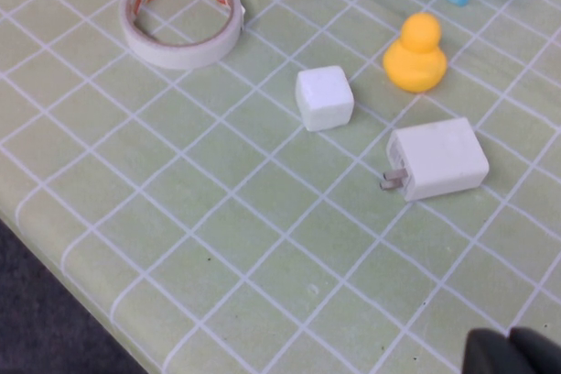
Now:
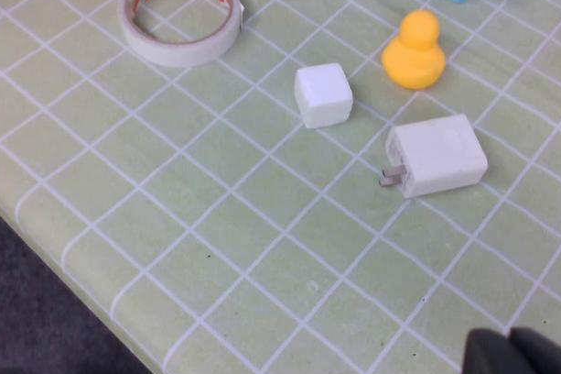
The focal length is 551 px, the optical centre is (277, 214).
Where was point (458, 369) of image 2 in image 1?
[458, 373]
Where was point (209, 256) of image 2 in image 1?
[209, 259]
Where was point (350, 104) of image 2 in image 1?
[351, 107]
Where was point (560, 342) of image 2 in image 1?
out of view
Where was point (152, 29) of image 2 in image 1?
[153, 32]
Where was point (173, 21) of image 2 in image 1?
[174, 23]
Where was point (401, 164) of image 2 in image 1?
[402, 167]
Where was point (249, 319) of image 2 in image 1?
[249, 322]
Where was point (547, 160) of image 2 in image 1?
[549, 164]
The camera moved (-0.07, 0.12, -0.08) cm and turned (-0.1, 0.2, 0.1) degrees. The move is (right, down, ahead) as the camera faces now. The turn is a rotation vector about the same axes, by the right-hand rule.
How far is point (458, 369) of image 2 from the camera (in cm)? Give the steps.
Same point in image 1: (458, 373)
Lens distortion: small
With the camera's turn undone = (458, 373) rotated by (0.1, -0.2, -0.1) degrees = (456, 371)
Disparity in x = 456 - 458 = -2 px, too small to triangulate
Estimated depth ≈ 33.5 cm
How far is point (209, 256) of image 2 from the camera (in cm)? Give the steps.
Same point in image 1: (209, 259)
Lens distortion: small
With the camera's turn undone = (209, 259) rotated by (0.1, -0.2, -0.1) degrees = (207, 258)
Disparity in x = 207 - 209 = -2 px, too small to triangulate
Estimated depth ≈ 36.2 cm
